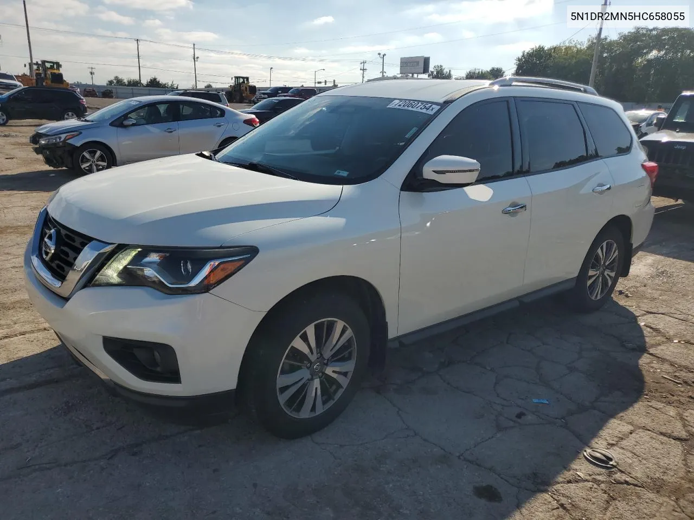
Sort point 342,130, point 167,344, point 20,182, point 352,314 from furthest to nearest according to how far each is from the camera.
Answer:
point 20,182, point 342,130, point 352,314, point 167,344

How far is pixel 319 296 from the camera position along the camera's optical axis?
277cm

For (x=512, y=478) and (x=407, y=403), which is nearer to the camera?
(x=512, y=478)

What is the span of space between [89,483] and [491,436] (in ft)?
6.90

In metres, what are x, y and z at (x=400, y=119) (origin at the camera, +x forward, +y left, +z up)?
(3.46, -0.34, 0.89)

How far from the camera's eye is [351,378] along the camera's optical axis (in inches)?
121

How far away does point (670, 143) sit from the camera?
8820mm

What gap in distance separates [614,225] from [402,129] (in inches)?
99.7

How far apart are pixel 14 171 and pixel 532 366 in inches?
449

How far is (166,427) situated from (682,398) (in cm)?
332

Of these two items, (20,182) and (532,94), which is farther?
(20,182)

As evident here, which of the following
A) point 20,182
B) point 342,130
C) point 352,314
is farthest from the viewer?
point 20,182

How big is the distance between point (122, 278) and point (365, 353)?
4.51ft

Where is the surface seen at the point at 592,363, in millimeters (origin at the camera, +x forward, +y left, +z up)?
(4090, -1847, -776)

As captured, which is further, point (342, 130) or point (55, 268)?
point (342, 130)

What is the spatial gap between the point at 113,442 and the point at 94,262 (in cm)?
101

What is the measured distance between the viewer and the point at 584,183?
4.27 m

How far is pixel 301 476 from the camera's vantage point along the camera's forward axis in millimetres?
2676

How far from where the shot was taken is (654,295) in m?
5.59

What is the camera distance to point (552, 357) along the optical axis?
4.15 metres

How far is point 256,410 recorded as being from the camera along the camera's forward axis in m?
2.71

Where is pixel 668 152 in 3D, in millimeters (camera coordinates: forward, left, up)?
(8836, -5221, 1746)

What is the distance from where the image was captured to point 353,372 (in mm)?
3068
